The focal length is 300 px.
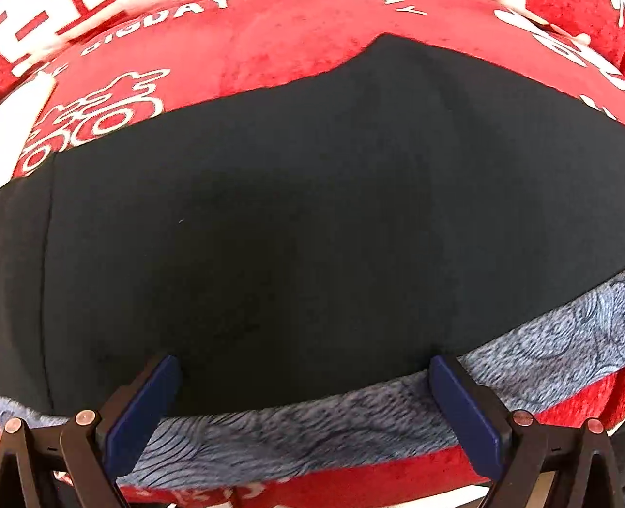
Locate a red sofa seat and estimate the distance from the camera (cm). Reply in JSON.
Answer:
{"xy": [279, 38], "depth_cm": 21.0}

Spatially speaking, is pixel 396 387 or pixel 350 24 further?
pixel 350 24

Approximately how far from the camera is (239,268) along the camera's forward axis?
114 millimetres

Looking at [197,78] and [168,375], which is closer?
[168,375]

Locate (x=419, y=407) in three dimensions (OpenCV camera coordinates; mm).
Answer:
(43, 60, 101)

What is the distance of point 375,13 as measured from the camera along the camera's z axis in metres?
0.214

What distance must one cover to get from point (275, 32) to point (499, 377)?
0.994 ft

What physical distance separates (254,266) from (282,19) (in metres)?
0.263

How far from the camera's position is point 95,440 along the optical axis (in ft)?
0.169

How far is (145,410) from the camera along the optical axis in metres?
0.074

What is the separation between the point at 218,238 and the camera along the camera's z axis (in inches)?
4.61

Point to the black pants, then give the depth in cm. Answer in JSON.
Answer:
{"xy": [298, 227], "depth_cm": 11.9}

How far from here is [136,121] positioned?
17.0 centimetres

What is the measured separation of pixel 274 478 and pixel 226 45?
1.047ft

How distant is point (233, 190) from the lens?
123 mm

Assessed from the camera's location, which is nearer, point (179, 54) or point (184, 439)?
point (184, 439)

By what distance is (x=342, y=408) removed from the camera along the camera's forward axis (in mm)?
101

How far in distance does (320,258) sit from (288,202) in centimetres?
2.7

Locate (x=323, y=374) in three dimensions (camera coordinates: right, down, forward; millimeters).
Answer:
(4, 44, 105)
